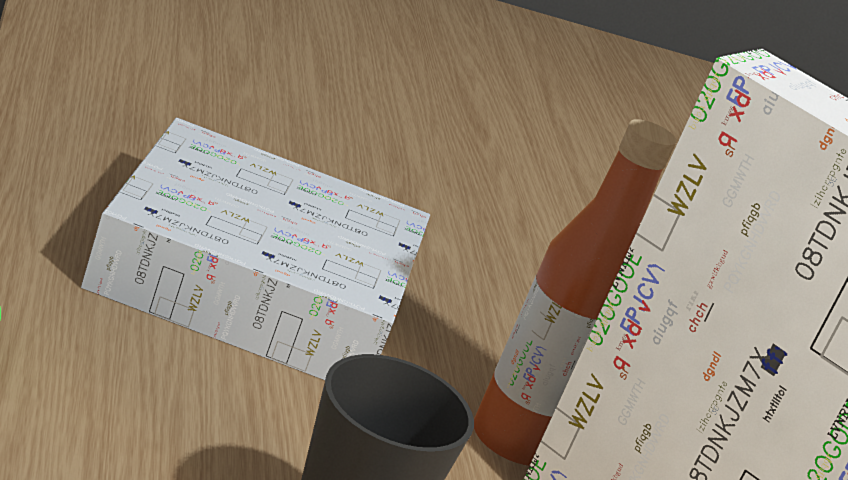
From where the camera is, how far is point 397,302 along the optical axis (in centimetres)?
107.7

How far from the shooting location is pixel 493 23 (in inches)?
69.91

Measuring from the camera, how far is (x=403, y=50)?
5.321ft

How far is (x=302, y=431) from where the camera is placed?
1023 mm

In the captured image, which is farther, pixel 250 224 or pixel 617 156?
pixel 250 224

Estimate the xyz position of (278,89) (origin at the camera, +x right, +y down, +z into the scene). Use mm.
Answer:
(-125, -129, 1445)

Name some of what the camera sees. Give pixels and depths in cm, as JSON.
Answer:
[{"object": "box", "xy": [255, 251], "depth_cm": 107.2}]

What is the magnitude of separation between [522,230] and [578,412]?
0.382 m

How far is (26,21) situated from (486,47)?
50.3 cm

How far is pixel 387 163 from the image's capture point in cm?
139.1

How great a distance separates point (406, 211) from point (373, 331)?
15.7cm

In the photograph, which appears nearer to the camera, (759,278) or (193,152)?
(759,278)

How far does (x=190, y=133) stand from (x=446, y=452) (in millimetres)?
419

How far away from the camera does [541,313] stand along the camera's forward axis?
1033 mm

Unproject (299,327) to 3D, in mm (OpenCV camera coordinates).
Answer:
(-79, 55, 1065)

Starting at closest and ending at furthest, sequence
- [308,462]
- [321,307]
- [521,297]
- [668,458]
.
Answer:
[308,462], [668,458], [321,307], [521,297]

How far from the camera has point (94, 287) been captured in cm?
107.4

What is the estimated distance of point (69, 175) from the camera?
1196 millimetres
